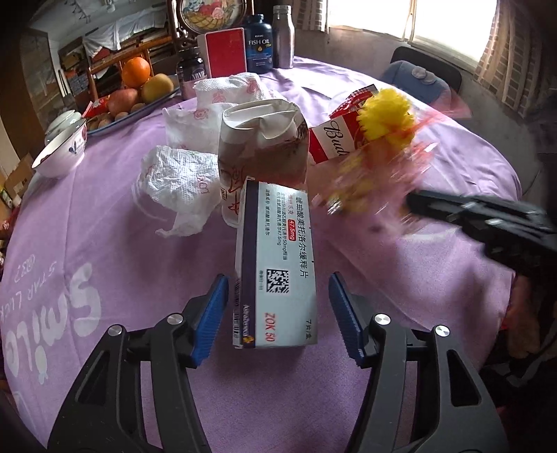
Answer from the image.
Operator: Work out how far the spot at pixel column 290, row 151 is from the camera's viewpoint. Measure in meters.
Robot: Estimated at 0.141 meters.
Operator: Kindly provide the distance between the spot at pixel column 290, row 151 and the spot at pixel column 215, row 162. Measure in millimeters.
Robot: The distance is about 69 millimeters.
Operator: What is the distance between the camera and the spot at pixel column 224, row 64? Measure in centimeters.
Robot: Roughly 39.5 centimeters from the viewpoint.
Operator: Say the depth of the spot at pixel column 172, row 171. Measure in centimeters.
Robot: 15.2 centimeters.
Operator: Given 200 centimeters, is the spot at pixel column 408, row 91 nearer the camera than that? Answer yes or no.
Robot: Yes.
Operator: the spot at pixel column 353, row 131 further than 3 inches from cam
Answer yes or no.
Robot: Yes.
